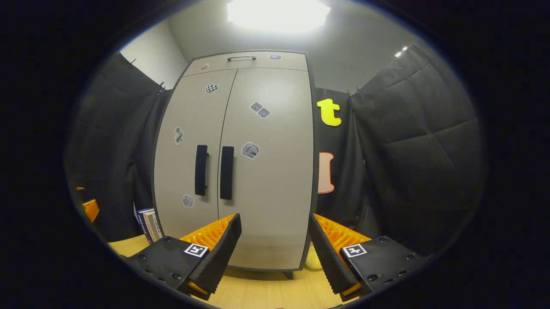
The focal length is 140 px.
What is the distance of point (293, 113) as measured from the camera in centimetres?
36.8

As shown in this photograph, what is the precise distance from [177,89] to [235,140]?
1.235 feet

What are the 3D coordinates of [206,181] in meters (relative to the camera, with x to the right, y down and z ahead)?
(-0.185, 0.073, 0.332)

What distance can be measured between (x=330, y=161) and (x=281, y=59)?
2.783ft

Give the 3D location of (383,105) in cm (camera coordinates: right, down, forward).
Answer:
(53.2, -29.4, 48.2)

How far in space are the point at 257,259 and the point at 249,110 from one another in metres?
0.503

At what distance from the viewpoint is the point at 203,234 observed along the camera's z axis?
0.090 meters

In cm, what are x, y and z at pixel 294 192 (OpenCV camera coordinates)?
(4.6, 9.9, 33.7)

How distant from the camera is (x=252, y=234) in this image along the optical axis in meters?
0.316

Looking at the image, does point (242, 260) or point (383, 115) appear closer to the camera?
point (242, 260)

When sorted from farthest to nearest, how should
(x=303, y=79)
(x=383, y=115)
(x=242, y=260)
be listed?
(x=383, y=115) → (x=303, y=79) → (x=242, y=260)

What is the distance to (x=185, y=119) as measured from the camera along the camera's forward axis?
14.05 inches

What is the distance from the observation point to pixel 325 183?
0.966 metres

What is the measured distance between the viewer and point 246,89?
37.7 cm

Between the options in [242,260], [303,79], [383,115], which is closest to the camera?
[242,260]

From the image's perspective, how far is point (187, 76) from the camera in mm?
385

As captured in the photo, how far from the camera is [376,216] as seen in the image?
1.736ft

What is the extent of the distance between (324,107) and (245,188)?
3.416ft

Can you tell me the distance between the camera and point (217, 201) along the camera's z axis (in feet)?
1.068

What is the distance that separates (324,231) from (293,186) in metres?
0.238

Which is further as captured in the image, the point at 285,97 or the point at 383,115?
the point at 383,115

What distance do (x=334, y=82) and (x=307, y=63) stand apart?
1.005 metres

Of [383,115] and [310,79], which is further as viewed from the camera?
[383,115]
